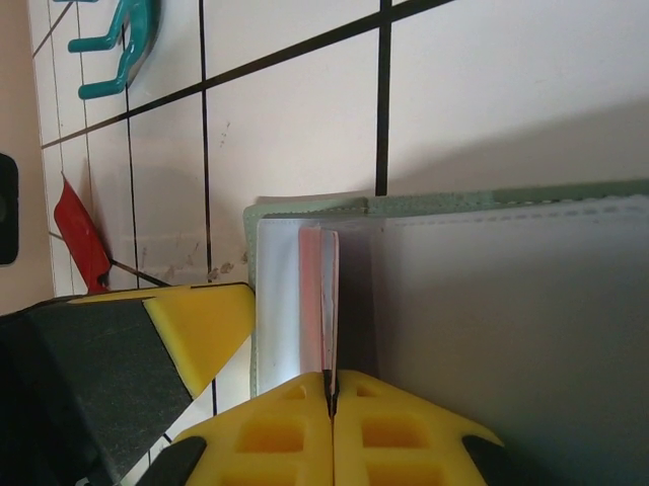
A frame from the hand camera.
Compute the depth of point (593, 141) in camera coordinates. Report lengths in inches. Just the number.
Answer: 2.8
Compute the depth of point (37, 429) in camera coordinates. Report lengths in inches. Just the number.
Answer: 4.9
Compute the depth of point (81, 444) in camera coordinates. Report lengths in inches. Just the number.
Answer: 5.0
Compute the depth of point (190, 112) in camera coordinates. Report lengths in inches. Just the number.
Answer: 7.3
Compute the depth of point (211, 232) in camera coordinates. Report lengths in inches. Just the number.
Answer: 7.1
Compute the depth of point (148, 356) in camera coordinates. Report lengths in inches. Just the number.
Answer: 4.9
